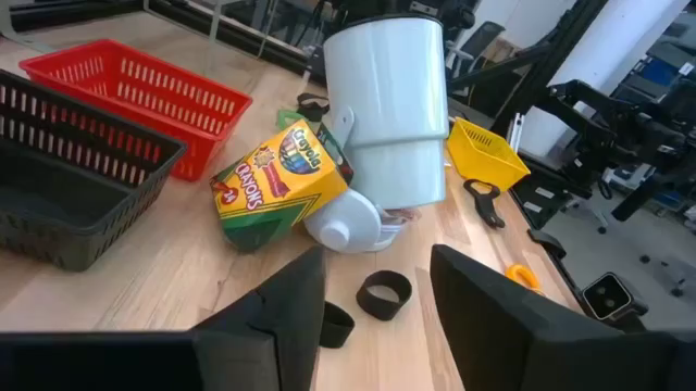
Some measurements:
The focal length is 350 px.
- The length of the yellow crayon box is what?
- 11.1 centimetres.
